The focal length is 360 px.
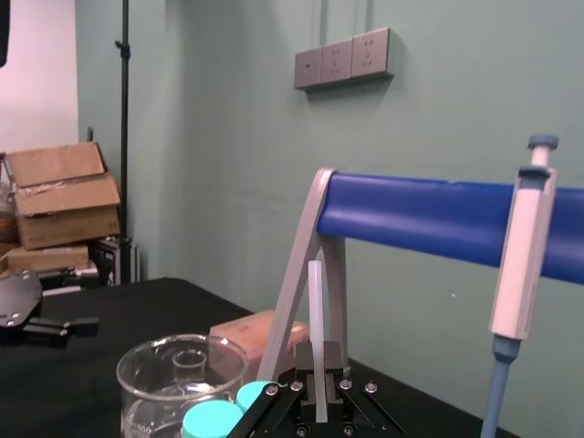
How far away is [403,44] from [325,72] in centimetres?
18.9

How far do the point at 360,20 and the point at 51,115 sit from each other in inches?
92.49

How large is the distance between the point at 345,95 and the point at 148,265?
1.296 meters

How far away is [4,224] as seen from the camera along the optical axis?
183.2 centimetres

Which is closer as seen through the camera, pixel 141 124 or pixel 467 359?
pixel 467 359

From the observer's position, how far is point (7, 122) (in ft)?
7.271

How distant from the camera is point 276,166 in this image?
1048 mm

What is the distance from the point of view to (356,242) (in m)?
0.854

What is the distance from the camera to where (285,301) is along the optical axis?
1.286 feet

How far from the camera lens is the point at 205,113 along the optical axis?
4.261 ft

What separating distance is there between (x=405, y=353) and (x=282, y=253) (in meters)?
0.436

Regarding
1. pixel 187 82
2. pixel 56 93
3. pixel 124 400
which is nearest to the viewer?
pixel 124 400

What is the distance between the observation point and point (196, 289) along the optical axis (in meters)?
0.796

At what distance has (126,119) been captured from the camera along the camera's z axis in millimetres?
1135

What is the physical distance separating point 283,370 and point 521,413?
0.461 meters

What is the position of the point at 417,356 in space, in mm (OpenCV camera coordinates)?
(258, 279, 759)

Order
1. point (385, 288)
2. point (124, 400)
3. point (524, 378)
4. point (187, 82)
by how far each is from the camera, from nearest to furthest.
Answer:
point (124, 400) → point (524, 378) → point (385, 288) → point (187, 82)

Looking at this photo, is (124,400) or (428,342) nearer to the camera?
(124,400)

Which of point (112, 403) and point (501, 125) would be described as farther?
point (501, 125)

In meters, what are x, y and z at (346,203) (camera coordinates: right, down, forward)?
(0.053, -0.022, 0.379)

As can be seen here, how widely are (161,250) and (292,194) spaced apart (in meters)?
0.875

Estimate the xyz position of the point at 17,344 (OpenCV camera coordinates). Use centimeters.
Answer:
(-26.1, 11.3, 33.5)

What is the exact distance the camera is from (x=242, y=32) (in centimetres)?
112.9
